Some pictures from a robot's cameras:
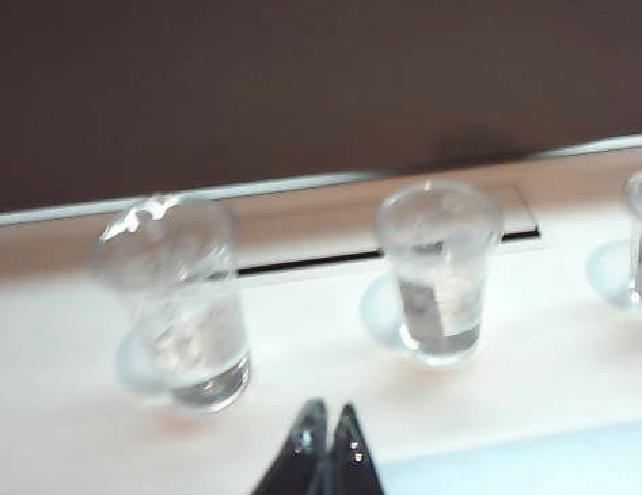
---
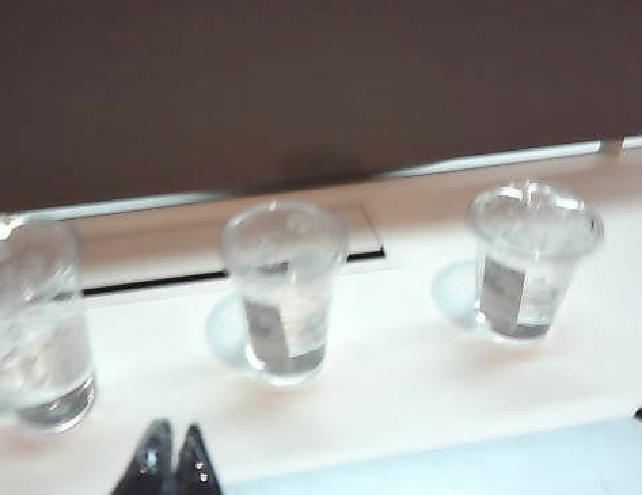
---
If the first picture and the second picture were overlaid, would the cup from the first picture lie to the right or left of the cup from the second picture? right
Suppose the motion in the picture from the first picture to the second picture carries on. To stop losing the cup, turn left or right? left
